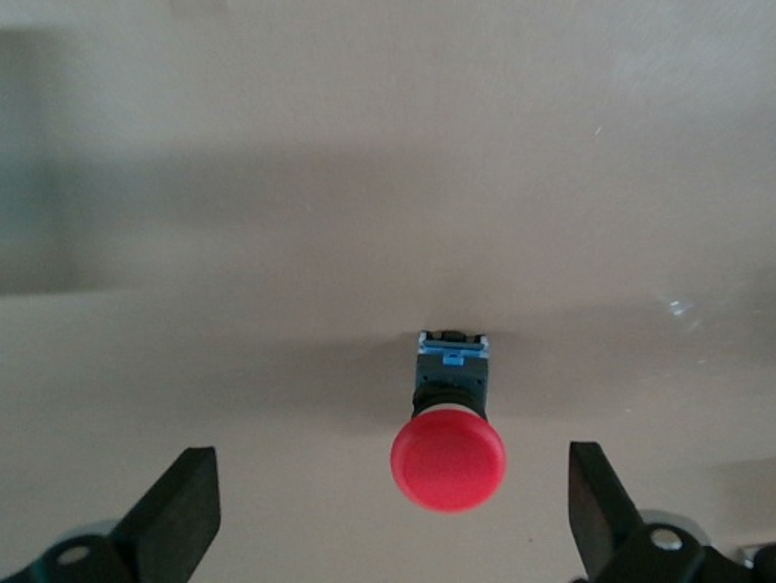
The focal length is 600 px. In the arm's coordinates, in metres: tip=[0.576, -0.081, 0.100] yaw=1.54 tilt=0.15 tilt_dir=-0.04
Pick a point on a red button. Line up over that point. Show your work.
Red button: at (448, 462)
Going straight down, the gripper lands at: (410, 319)
Offset right in the image ≈ 0.016 m
Offset up in the image ≈ -0.022 m
Image right, in the arm's axes = (cos(yaw), sin(yaw)) = (cos(1.54), sin(1.54)) = (0.031, 1.000)
Image up, in the arm's axes = (-sin(yaw), cos(yaw)) = (-1.000, 0.031)
Move = offset right × image right + offset up × image up = 0.016 × (0.031, 1.000) + (-0.022) × (-1.000, 0.031) = (0.022, 0.015) m
Target = tip + move = (0.576, -0.081) + (0.022, 0.015) = (0.598, -0.066) m
Length of the move = √(0.022² + 0.015²) = 0.027 m
Lined up already (within 0.02 m)? 0.027 ≥ 0.02, so no
